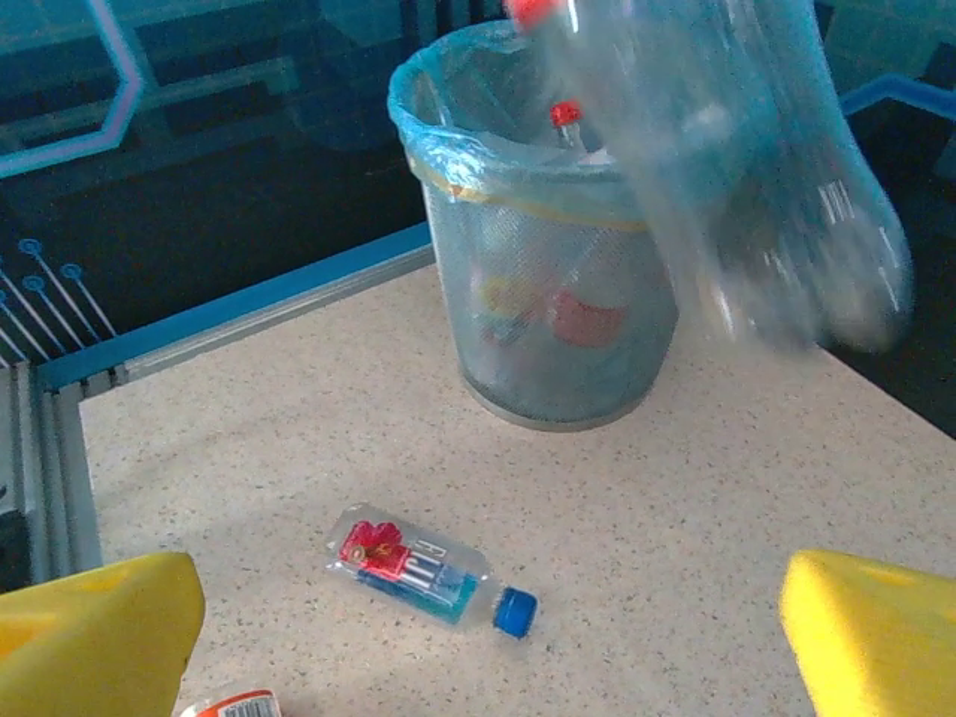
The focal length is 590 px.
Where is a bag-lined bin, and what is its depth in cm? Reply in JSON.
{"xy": [544, 284], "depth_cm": 39.1}
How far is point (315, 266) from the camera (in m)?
0.772
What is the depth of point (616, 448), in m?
0.542
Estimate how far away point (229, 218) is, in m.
0.680
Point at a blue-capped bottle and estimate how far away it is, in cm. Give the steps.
Pixel: (411, 568)
Endpoints: (331, 532), (534, 617)
Size in the image = sqrt((534 - 331)^2 + (617 - 532)^2) = 220 px
Real size: about 16.2 cm
Distance = focal length * real size / size in the image = 590 * 16.2 / 220 = 43.4 cm
